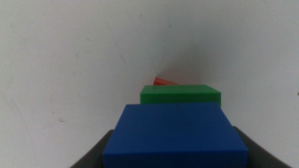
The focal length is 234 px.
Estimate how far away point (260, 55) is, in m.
0.24
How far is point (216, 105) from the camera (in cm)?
13.1
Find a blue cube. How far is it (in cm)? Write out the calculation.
Pixel: (175, 139)
Opposite edges: (109, 141), (241, 140)
Size in pixels = sqrt((241 - 109)^2 + (141 - 140)^2) = 132 px
True size ≈ 5.5 cm
Distance = focal length * true size / size in pixels = 234 * 5.5 / 132 = 9.8 cm
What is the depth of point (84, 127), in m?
0.24
